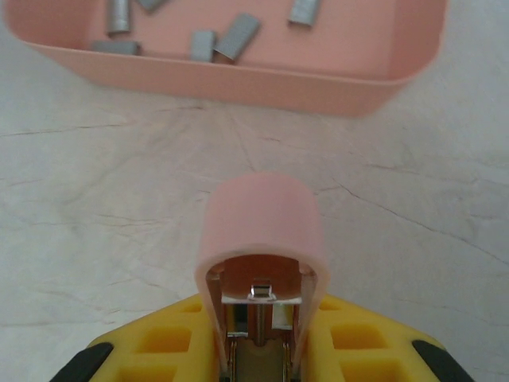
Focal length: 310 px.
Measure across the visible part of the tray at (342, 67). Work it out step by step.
Actual span ≈ 16.3 cm
Opposite edges: (50, 58), (433, 58)
Span in the image = 433 − 50 = 383 px
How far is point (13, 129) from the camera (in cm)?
17.2
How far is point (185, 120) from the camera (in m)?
0.163
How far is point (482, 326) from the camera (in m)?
0.132
